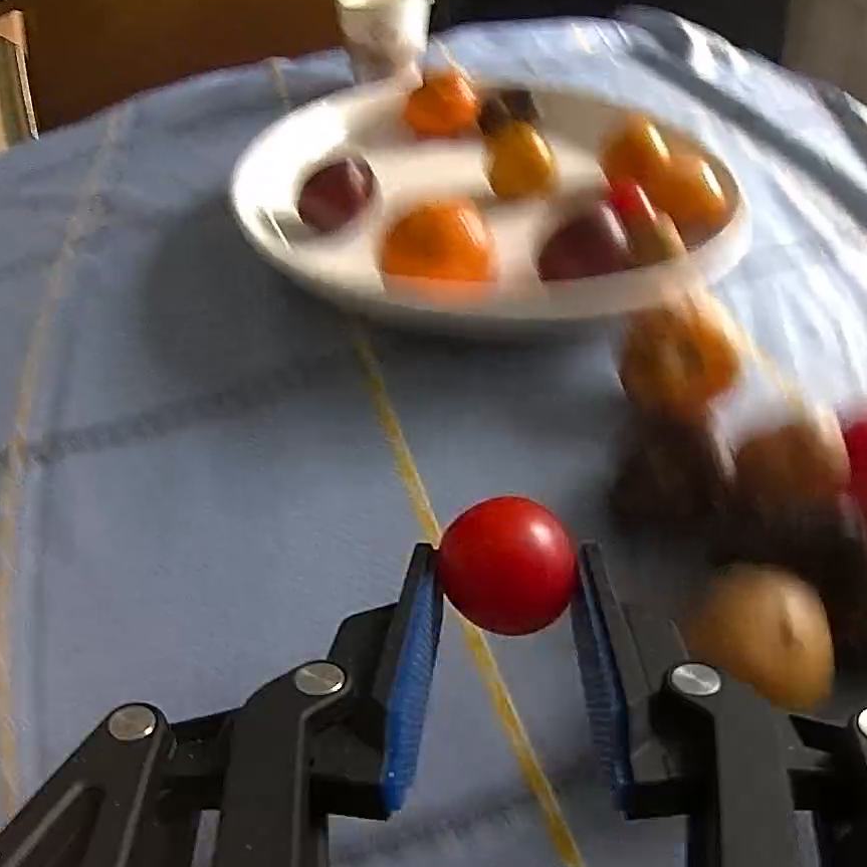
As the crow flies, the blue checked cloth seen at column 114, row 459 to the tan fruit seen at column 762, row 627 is 22 cm.
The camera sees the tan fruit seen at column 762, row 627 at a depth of 14 cm.
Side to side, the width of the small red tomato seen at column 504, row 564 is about 3 cm.
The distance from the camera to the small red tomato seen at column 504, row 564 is 11 cm.
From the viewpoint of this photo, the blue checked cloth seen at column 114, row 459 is 20 cm away.
